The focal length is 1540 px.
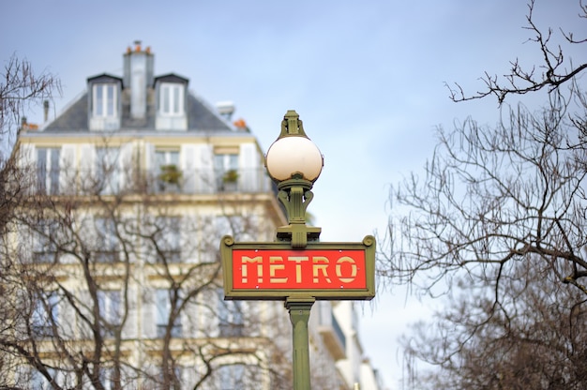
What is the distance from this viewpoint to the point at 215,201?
4931 cm

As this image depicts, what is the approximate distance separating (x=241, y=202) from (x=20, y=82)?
25930 millimetres

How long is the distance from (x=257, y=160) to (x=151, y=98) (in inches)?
181

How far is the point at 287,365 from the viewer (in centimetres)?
3828

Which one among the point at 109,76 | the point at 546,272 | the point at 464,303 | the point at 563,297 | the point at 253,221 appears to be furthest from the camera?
the point at 109,76

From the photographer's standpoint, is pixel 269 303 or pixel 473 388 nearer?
pixel 473 388

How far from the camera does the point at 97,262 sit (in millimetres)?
35156

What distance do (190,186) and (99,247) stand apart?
597 inches

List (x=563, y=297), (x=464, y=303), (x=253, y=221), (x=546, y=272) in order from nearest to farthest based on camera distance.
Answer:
(x=546, y=272), (x=563, y=297), (x=464, y=303), (x=253, y=221)

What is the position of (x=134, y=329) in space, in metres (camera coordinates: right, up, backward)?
(-4.96, -4.20, -48.12)

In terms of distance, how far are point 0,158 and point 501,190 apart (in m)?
5.83

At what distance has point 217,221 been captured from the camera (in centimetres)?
4847

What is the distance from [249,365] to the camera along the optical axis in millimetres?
34375

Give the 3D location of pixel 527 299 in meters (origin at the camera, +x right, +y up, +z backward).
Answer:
(3.31, -1.48, -21.81)

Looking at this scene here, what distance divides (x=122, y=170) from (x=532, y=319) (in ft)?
65.1

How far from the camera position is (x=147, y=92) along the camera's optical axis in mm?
53500

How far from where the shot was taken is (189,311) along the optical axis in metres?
40.7

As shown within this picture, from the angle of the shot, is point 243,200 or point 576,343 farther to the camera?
point 243,200

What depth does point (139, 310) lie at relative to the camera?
48500 millimetres

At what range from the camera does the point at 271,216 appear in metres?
51.3

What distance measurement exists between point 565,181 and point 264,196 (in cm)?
3451

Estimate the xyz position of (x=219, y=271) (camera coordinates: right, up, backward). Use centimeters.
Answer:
(-184, -191, -3847)
